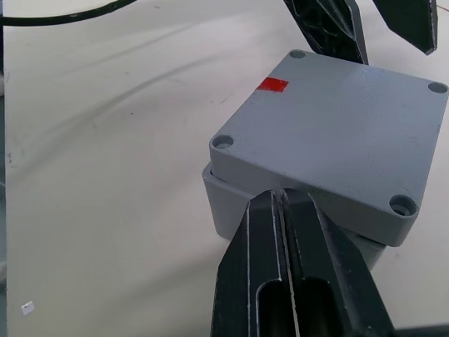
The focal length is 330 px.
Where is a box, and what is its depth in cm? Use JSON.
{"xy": [236, 198], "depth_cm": 11.8}
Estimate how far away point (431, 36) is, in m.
0.180
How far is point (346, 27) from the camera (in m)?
0.143
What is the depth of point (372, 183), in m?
0.096
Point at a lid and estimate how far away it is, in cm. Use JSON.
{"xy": [336, 136], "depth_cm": 11.1}
